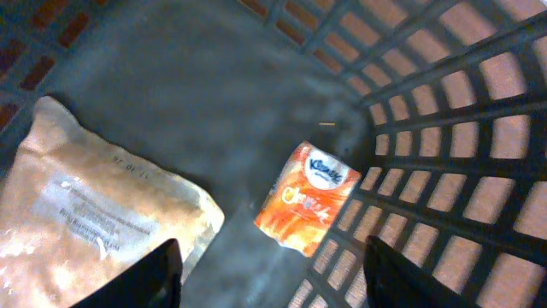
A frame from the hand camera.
After the wrist spins the camera 180 degrees about its viewing axis, where does the tan pouch appear, left or right?
right
Suppose the picture is spun 180°: on which side of the tan pouch does the orange tissue pack land, left or right?
left
